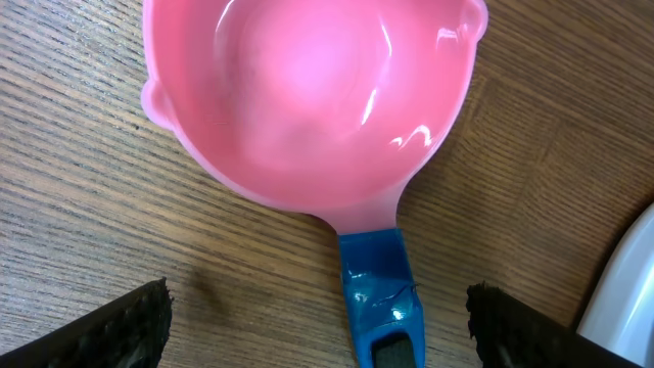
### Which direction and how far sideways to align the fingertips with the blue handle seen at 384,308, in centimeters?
1.8cm to the right

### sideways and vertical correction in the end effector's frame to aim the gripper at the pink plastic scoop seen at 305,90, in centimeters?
0.6cm to the left, 5.3cm up

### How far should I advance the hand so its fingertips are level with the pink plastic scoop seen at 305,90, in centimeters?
~3.4cm

